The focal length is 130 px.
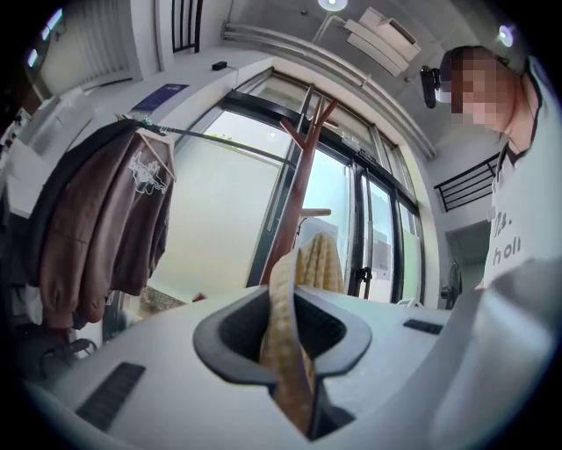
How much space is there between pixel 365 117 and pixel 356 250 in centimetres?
331.0

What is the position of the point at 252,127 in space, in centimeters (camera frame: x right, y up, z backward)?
(-28.3, 104.2, -125.5)

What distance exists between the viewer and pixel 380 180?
5.332 ft

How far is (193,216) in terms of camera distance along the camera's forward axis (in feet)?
2.736

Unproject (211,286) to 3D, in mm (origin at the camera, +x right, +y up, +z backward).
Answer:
(-431, -414, -752)

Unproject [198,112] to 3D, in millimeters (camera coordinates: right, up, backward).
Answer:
(-724, 1008, -893)

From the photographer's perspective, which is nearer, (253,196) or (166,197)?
(166,197)

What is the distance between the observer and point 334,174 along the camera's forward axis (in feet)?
4.412

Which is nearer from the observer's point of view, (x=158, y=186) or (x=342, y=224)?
(x=158, y=186)

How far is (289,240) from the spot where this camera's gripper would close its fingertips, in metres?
0.103

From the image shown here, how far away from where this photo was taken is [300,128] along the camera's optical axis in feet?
4.194

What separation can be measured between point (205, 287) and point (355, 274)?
117.5 centimetres

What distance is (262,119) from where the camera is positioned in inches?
51.01

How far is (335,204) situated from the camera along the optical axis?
1214mm

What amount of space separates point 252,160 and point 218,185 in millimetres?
386

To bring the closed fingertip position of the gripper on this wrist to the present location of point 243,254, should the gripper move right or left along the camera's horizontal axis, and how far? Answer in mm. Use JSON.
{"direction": "left", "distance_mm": 243}

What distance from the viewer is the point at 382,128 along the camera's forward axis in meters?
2.395

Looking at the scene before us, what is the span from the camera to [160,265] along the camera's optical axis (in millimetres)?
678

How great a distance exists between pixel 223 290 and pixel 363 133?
358.8 cm

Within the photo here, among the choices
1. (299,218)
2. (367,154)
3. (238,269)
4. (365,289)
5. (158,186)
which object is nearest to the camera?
(299,218)

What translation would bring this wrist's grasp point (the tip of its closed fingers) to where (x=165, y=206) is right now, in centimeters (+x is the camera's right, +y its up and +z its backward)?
(-65.7, 14.3, -51.8)

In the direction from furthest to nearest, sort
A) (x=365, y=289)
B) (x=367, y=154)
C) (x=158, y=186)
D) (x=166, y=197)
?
1. (x=367, y=154)
2. (x=365, y=289)
3. (x=166, y=197)
4. (x=158, y=186)

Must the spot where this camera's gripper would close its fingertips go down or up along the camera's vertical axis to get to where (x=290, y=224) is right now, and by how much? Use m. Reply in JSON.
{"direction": "up", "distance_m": 0.050}

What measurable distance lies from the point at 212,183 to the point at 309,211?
0.933 m

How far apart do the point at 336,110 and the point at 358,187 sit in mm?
2230

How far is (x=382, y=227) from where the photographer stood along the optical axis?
1365 millimetres

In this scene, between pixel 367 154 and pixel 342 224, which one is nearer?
pixel 342 224
